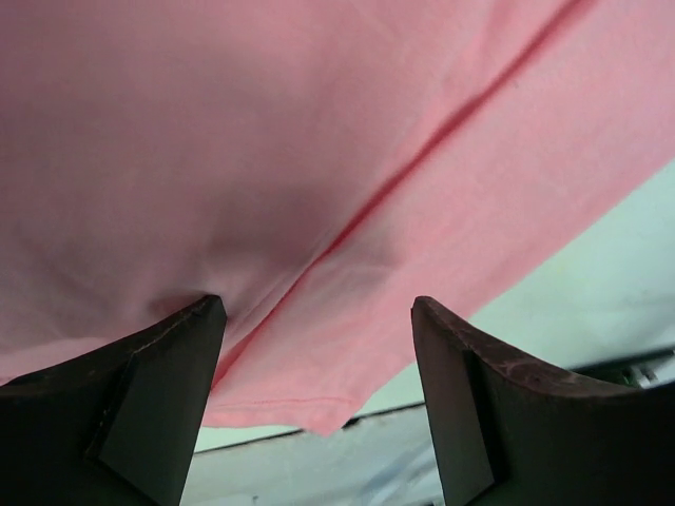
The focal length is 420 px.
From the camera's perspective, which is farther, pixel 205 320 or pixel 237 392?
pixel 237 392

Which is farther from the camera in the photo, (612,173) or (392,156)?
(612,173)

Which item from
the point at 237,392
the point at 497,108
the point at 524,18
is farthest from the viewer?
the point at 237,392

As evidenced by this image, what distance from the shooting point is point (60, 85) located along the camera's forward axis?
0.257ft

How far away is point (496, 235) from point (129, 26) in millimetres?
141

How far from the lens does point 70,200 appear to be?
97 mm

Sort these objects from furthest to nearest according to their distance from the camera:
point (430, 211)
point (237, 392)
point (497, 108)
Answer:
point (237, 392)
point (430, 211)
point (497, 108)

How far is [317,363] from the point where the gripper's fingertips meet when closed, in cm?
6.0

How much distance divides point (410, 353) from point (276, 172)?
0.142 meters

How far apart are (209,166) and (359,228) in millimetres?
57

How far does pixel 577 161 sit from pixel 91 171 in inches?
6.19

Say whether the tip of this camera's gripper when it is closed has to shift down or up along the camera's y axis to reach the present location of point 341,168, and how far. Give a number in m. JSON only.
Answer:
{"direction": "up", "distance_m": 0.042}

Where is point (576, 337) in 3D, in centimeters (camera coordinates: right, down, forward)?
(19.7, 6.5, 32.8)

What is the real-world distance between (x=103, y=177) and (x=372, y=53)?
0.069 m

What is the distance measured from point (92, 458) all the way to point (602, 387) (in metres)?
0.088

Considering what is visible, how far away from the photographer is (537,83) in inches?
4.82

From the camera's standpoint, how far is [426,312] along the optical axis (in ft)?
0.420

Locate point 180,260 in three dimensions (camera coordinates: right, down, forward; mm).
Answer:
(-44, 1, 122)

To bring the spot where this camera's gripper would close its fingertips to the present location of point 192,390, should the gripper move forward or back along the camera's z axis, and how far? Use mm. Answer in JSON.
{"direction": "back", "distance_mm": 27}

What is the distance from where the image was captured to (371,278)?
16.4 centimetres

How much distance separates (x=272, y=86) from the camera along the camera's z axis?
0.307ft

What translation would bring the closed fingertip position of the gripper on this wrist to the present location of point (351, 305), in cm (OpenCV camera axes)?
(1.5, 0.3, 2.4)

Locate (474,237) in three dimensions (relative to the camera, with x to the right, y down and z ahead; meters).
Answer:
(0.057, -0.008, 0.163)

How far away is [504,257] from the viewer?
0.579 ft

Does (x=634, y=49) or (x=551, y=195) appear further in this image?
(x=551, y=195)

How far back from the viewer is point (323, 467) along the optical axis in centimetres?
34.3

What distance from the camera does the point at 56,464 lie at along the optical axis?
65 millimetres
